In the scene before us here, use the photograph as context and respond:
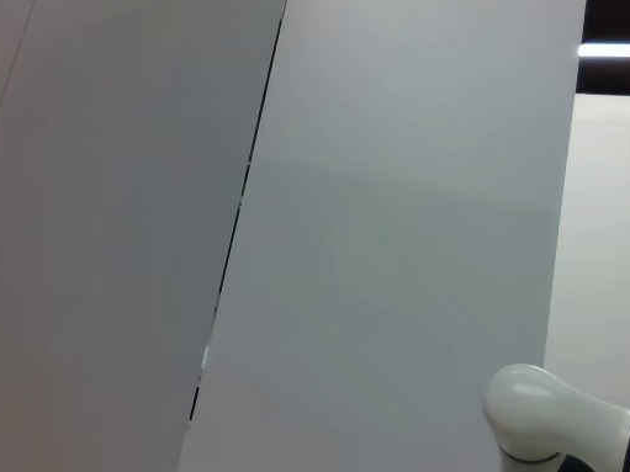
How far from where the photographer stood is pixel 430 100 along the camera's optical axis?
989mm

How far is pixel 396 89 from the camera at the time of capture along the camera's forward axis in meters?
1.004

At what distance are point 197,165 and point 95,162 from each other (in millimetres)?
186

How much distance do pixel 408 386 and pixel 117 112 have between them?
1.462ft

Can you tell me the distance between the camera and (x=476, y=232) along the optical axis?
0.921 meters

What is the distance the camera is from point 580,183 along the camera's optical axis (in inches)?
114.97

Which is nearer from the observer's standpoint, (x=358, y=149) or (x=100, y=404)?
(x=100, y=404)

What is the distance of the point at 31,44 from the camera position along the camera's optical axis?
637 mm

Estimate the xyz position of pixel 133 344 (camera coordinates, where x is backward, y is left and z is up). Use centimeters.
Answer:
(-79.9, 19.2, -11.5)

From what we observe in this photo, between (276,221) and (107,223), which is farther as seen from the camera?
(276,221)

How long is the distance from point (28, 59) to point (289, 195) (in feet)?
1.362

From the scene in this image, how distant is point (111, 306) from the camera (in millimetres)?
758

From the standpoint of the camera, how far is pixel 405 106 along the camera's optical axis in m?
0.993

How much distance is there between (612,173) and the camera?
114.45 inches

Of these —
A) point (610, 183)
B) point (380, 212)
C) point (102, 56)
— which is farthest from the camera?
point (610, 183)

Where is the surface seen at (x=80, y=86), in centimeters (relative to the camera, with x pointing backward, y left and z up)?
(-69.6, 21.2, 13.5)

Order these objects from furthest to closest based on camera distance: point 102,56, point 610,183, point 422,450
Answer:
point 610,183
point 422,450
point 102,56

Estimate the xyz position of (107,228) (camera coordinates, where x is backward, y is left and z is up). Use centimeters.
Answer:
(-74.6, 20.3, 0.7)

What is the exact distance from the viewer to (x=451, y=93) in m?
0.986

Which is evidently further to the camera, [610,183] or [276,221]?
[610,183]

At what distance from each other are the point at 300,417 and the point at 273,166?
1.086ft

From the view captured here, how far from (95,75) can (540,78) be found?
1.828ft

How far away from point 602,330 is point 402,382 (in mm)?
2033
